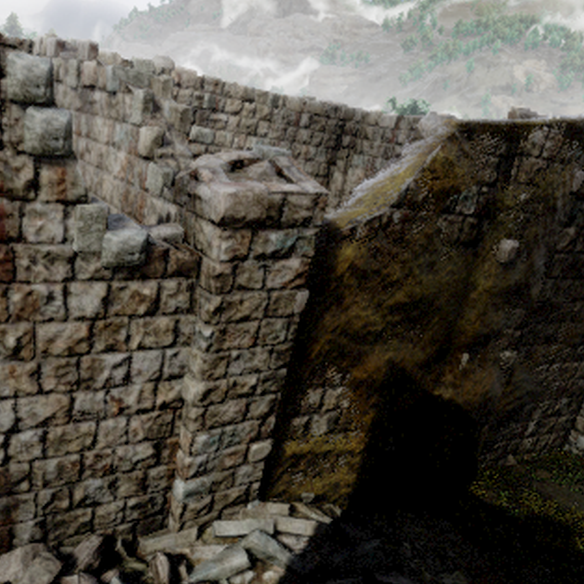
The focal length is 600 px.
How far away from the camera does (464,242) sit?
359 inches

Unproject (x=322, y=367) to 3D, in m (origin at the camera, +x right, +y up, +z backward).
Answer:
(0.39, -1.07, -8.27)

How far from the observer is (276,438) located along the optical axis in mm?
8238

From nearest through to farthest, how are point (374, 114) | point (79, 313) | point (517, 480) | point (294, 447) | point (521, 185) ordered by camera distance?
1. point (79, 313)
2. point (294, 447)
3. point (521, 185)
4. point (517, 480)
5. point (374, 114)

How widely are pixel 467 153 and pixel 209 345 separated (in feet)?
14.3

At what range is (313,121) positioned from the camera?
1889 cm

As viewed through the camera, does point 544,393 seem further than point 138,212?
Yes

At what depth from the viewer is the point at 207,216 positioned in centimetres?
656

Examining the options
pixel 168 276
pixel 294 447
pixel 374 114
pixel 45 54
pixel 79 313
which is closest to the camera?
pixel 79 313

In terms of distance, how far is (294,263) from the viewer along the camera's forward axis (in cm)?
703

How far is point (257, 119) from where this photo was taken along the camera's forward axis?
1770 centimetres

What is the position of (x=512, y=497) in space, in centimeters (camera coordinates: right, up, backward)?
(399, -380, -1097)

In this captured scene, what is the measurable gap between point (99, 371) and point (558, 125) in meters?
7.43

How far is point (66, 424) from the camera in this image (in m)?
6.31

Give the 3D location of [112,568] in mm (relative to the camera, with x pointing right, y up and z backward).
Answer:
(-2284, -3505, -6916)

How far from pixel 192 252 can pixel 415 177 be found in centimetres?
313

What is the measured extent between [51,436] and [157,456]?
1452mm

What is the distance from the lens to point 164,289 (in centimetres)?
652

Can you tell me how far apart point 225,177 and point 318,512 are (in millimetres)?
5382

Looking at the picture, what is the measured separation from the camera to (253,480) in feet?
26.4

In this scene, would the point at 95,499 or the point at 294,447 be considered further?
the point at 294,447

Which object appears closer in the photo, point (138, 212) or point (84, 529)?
point (84, 529)

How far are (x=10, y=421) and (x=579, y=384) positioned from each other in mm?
11297
